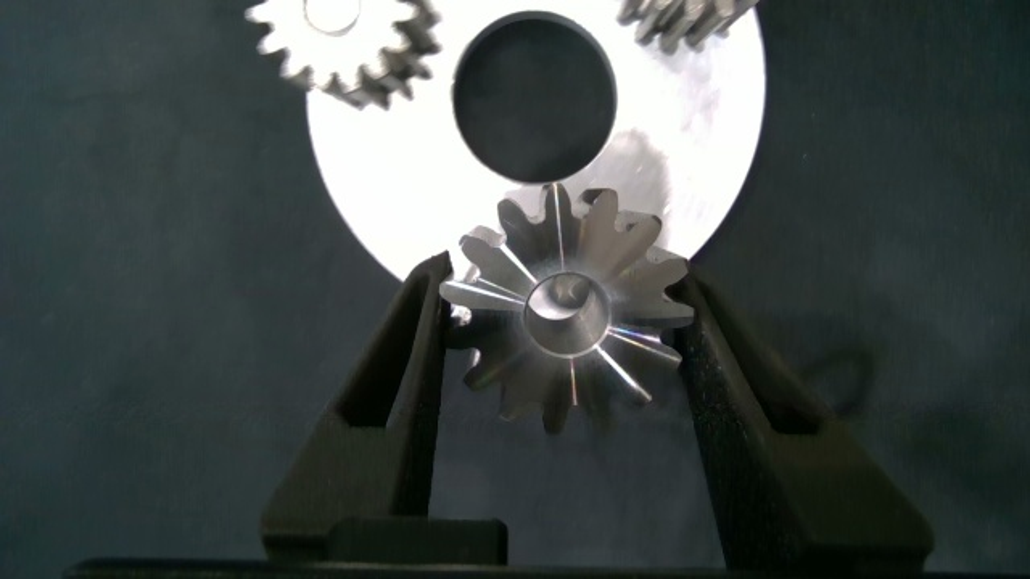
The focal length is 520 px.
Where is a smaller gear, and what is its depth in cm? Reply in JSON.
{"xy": [351, 42], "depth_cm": 13.2}
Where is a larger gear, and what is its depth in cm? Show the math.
Location: (585, 328)
Opposite edges: (545, 187), (588, 412)
Apparent size = √((588 − 545)² + (412 − 187)²) = 229 px
Real size ≈ 4.4 cm
Depth = focal length × real size ÷ apparent size = 520 × 4.4 ÷ 229 = 10.0 cm
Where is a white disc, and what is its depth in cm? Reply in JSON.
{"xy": [412, 187], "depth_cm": 16.7}
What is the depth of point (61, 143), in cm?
17.0
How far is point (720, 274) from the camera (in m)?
0.174
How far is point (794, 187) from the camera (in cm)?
17.0
